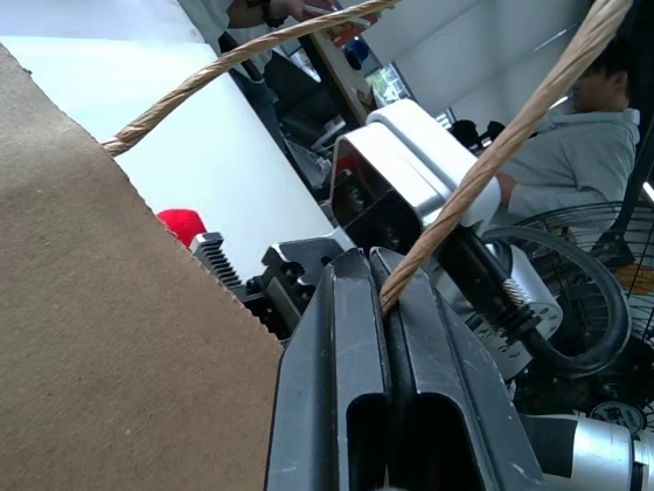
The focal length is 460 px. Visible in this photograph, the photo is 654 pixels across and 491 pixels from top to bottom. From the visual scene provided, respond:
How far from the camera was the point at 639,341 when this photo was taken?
0.51 metres

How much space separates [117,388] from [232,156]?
0.44m

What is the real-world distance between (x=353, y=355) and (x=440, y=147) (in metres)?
0.10

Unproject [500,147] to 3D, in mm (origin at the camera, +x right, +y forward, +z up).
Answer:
(26, 70, 15)

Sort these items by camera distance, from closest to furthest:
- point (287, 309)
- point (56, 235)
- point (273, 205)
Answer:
point (56, 235), point (287, 309), point (273, 205)

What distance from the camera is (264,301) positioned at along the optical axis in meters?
0.16

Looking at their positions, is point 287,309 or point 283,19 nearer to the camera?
point 287,309

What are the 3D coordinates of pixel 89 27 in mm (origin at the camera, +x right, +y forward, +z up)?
(-202, 392, 186)

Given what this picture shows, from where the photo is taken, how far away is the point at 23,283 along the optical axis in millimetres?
100

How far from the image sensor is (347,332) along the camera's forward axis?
6.8cm

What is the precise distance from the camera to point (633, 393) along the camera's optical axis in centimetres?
49.0

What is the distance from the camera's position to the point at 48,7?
35.4 centimetres

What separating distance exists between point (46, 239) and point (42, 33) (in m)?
0.31

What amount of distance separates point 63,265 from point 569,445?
1.101 feet

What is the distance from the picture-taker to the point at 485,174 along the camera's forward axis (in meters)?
0.07

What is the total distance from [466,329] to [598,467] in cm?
30.8

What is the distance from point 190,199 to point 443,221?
35.0cm

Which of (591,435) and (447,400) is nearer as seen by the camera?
(447,400)

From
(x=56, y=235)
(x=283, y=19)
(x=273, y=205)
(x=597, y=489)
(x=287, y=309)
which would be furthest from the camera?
(x=283, y=19)

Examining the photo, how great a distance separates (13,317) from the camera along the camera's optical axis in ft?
0.32

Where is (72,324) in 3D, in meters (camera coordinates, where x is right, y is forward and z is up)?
(-0.056, 0.103, -0.017)

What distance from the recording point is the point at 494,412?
0.06m

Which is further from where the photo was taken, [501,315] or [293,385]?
[501,315]
